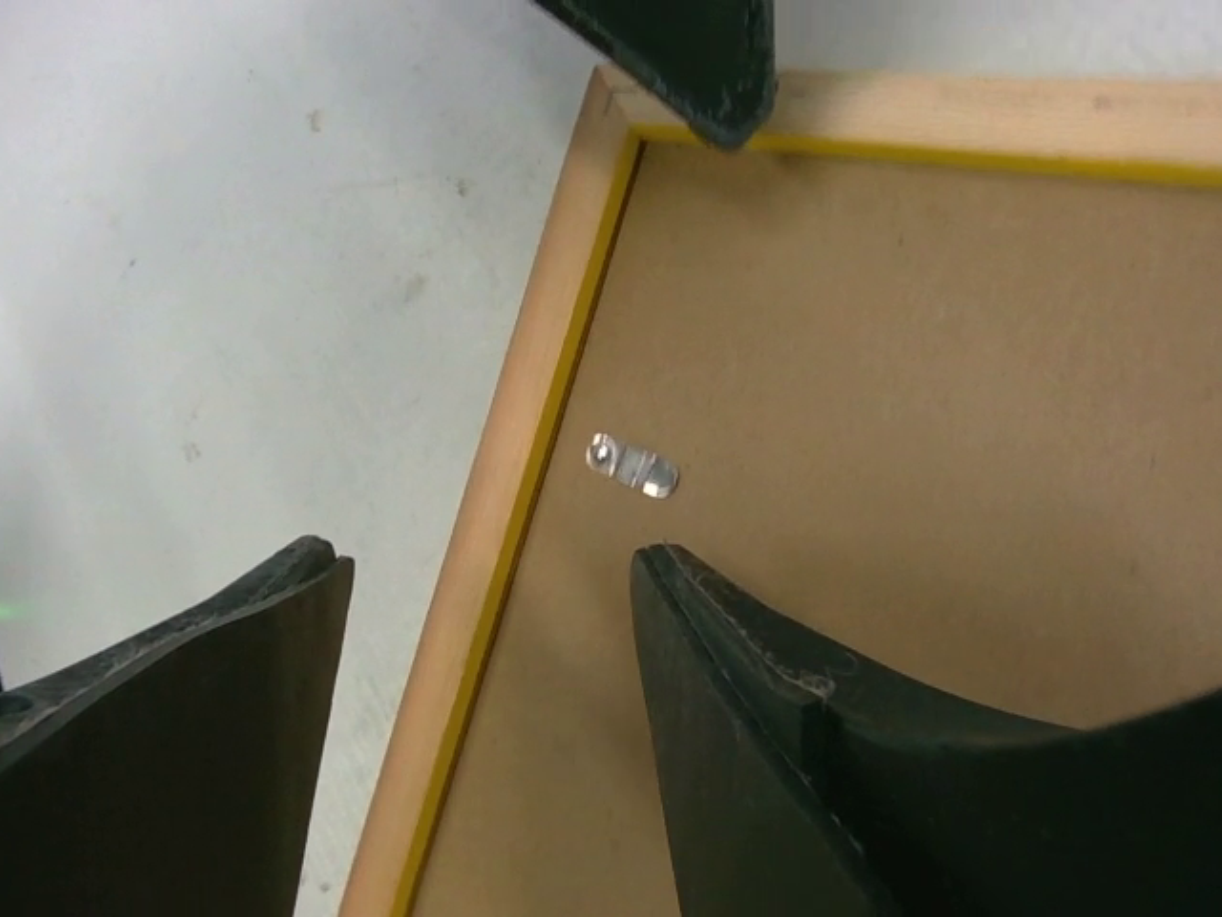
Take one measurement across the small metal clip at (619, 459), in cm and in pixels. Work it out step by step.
Actual size ≈ 2.3 cm
Edges: (588, 445), (675, 485)
Apparent size = √((675 - 588)² + (485 - 445)²) = 96 px
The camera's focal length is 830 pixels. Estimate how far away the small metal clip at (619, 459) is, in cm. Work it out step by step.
Distance = focal length · actual size / apparent size = 830 · 2.3 / 96 = 19.9 cm
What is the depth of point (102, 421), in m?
0.319
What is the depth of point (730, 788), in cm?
9.0
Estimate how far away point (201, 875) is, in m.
0.082
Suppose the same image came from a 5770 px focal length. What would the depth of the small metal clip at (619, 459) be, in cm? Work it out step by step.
Distance = focal length · actual size / apparent size = 5770 · 2.3 / 96 = 138.2 cm
